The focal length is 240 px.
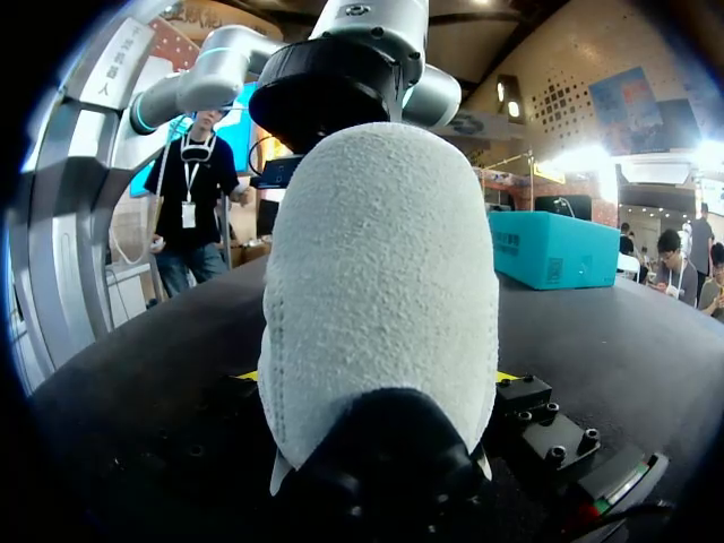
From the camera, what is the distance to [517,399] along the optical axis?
62mm

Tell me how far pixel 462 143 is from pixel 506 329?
691.1cm

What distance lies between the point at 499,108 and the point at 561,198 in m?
2.801

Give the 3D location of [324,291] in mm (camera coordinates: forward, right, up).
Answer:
(52, -12, -3)

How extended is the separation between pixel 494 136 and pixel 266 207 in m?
5.783

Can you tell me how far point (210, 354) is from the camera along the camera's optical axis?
166 millimetres

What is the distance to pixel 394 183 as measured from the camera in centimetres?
5.5

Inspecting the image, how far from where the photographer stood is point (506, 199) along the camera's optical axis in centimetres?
525.1

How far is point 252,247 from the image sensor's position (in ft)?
5.706

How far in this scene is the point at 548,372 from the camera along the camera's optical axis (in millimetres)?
146

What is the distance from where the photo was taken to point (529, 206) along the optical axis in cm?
489.8

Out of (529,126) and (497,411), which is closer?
(497,411)

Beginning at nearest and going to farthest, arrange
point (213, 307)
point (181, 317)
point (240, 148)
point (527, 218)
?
point (181, 317)
point (213, 307)
point (527, 218)
point (240, 148)

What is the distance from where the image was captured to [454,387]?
0.051 m

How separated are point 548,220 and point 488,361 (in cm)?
39.6

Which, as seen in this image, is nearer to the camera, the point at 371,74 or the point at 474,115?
the point at 371,74

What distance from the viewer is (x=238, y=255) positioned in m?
1.682

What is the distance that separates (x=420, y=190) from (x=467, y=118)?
275.09 inches

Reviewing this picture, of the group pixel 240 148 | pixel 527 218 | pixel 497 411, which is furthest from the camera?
pixel 240 148

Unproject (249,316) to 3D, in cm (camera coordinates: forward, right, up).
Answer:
(25.4, -15.5, -4.6)

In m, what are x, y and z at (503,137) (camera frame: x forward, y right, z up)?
(4.646, 3.185, 3.570)

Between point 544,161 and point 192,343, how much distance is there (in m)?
6.385

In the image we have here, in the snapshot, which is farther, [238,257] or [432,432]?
[238,257]
